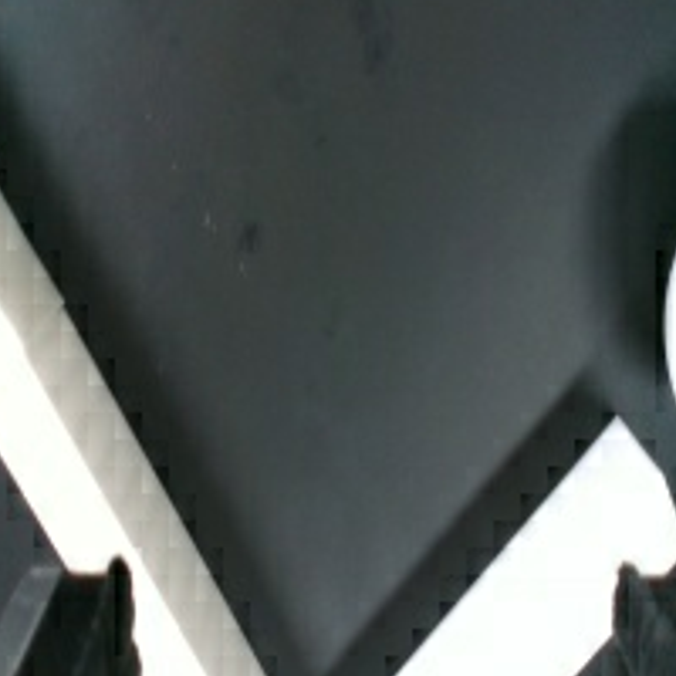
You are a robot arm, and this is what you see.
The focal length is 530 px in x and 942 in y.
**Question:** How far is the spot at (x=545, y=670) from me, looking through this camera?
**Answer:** 0.193m

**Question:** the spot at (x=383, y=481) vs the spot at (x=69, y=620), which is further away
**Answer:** the spot at (x=383, y=481)

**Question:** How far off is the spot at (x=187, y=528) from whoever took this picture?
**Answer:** 0.214m

